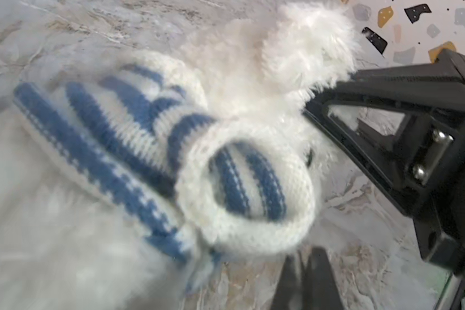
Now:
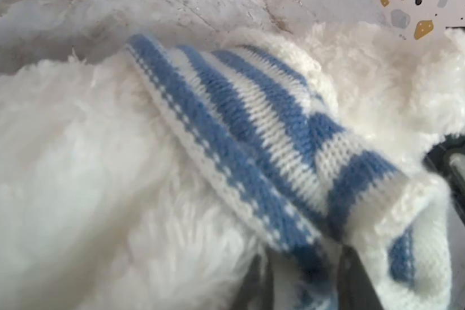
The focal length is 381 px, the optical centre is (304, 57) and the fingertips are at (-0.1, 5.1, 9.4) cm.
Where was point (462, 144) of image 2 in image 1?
[332, 96]
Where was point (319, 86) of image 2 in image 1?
[181, 79]
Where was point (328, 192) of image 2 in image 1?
[165, 149]
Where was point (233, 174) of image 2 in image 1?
[80, 163]
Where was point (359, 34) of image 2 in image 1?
[227, 30]
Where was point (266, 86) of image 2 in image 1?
[122, 91]
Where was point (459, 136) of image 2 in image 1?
[324, 89]
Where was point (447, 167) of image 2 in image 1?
[327, 119]
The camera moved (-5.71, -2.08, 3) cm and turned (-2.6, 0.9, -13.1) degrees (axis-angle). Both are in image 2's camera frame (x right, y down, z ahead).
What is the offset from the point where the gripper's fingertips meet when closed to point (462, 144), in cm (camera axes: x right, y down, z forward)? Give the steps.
Match in image 1: (332, 96)
Lens distortion: small
Corrected for the turn = (332, 96) rotated by (2.6, -0.9, 13.1) degrees = (318, 83)
Parallax in x = 318 - 462 = -144 px
Pixels from centre = 318 - 304 = 14 px
Depth = (focal length × move right - pixels from centre × move ahead) / parallax = (381 × (-5.71) - 14 × 3) / (-144) = (-2175.51 - 42) / (-144) = -2217.51 / (-144) = 15.4 cm
Right of the camera ≈ 6.4 cm
Down from the camera ≈ 3.3 cm
Offset = (right, down, depth) - fingertips = (6.4, 3.3, 15.4) - (-0.1, 5.1, 9.4) = (6.5, -1.8, 6.0) cm
Would the fingertips close on that exact spot? no
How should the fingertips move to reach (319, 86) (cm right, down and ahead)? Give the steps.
Match in image 1: (181, 79)
Lens distortion: small
Corrected for the turn = (181, 79) rotated by (2.6, -0.9, 13.1) degrees = (175, 33)
Parallax in x = 175 - 319 = -144 px
Pixels from centre = 175 - 304 = -129 px
Depth = (focal length × move right - pixels from centre × move ahead) / parallax = (381 × (-5.71) - (-129) × 3) / (-144) = (-2175.51 - (-387)) / (-144) = -1788.51 / (-144) = 12.4 cm
Right of the camera = (x - centre x) × depth / focal length = (319 - 304) × 12.4 / 381 = 0.5 cm
Down from the camera = (y - centre y) × depth / focal length = (86 - 57) × 12.4 / 381 = 0.9 cm
Offset = (right, down, depth) - fingertips = (0.5, 0.9, 12.4) - (-0.1, 5.1, 9.4) = (0.6, -4.2, 3.0) cm
Would the fingertips close on that exact spot? no
